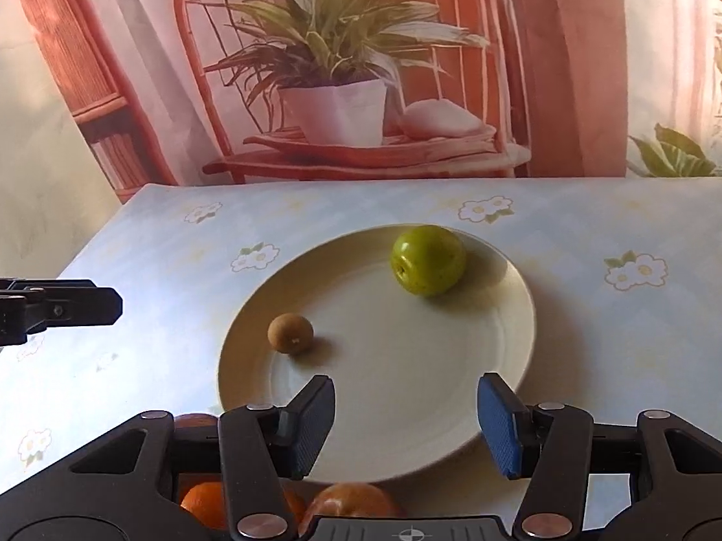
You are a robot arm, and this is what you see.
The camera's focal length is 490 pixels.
<question>I'd like to know the width of the brown fruit seen at (289, 334).</question>
<answer>0.030m</answer>
<question>What gripper opening do I need for the green fruit seen at (429, 258)?</question>
<answer>0.048m</answer>
<question>What is the true 3D distance from the green fruit seen at (429, 258) to the cream plate seen at (404, 360)?</question>
<answer>0.066m</answer>
